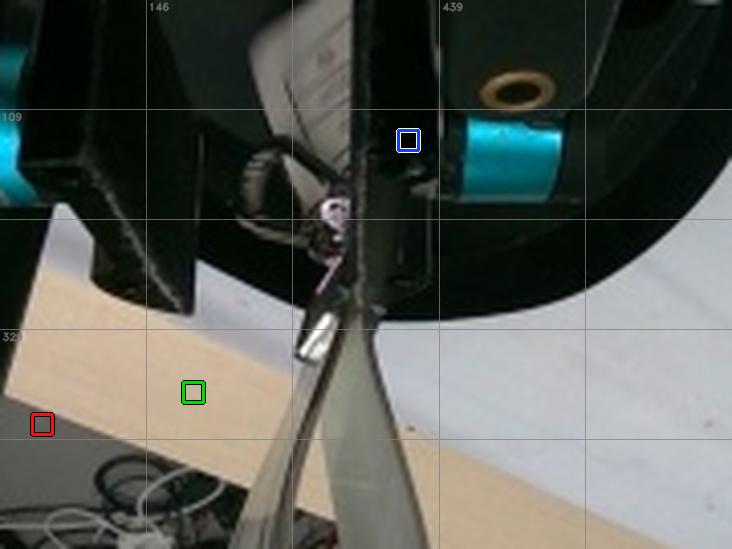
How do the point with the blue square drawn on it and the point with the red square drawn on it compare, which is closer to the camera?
point with the blue square drawn on it

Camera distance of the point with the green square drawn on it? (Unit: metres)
0.343

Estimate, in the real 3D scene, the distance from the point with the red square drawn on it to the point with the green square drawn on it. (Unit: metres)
1.151

